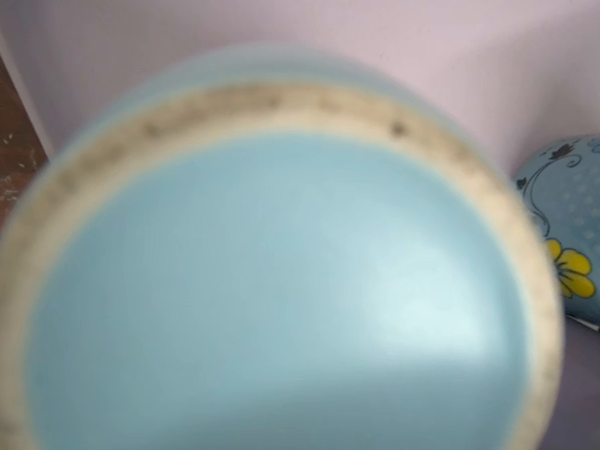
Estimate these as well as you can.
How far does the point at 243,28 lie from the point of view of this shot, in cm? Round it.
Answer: 14
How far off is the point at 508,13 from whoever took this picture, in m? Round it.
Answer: 0.15
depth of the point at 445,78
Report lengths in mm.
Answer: 154
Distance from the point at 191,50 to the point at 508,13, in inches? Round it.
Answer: 6
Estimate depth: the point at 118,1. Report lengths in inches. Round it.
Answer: 5
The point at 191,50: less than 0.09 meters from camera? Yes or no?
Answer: No.
